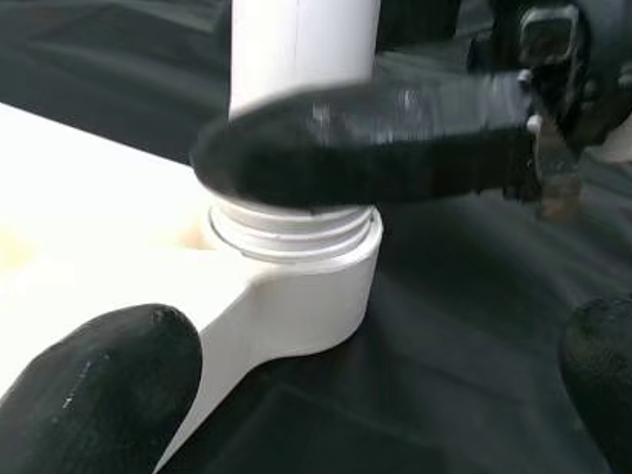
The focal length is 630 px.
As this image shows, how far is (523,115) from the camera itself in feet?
0.406

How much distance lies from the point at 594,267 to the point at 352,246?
5.58 inches

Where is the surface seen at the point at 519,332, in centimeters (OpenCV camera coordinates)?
(7.9, 3.7, 24.1)

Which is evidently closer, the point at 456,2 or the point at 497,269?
the point at 456,2

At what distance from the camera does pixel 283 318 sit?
20.9 cm

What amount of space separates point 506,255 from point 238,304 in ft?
0.476

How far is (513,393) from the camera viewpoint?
0.214 metres

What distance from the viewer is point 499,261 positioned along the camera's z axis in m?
0.280

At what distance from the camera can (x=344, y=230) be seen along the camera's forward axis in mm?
195

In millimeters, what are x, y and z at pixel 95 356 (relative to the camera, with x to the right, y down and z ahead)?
(-26, 14, 73)

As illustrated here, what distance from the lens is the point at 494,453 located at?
192mm

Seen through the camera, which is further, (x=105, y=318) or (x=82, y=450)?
(x=105, y=318)

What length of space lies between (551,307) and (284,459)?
0.435 feet

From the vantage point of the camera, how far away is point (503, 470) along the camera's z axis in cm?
18.7

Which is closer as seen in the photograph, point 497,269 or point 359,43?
point 359,43

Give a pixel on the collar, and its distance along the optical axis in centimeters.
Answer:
[298,233], 19.2 centimeters

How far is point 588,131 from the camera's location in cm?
14.2

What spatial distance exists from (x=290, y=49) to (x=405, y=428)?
0.121 metres
